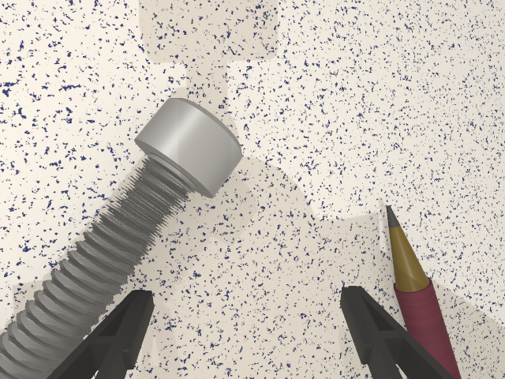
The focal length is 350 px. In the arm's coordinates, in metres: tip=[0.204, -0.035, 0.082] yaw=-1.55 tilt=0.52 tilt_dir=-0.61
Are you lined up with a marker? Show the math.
Marker: pixel (419, 299)
Spot straight below the gripper: (230, 282)
Gap right in the picture ≈ 0.079 m
Gap up in the picture ≈ -0.012 m
Picture right, in the arm's axes = (cos(yaw), sin(yaw)) = (cos(-1.55), sin(-1.55)) = (0.021, -1.000)
Picture up, in the arm's axes = (-sin(yaw), cos(yaw)) = (1.000, 0.021)
Move = gap right * picture right + gap up * picture up = 0.079 * (0.021, -1.000) + (-0.012) * (1.000, 0.021) = (-0.010, -0.079) m
New position = tip + move = (0.204, -0.035) + (-0.010, -0.079) = (0.194, -0.114) m
Length of the move = sqrt((-0.010)^2 + (-0.079)^2) = 0.080 m
Lined up (within 0.02 m)? 0.080 >= 0.02, so no
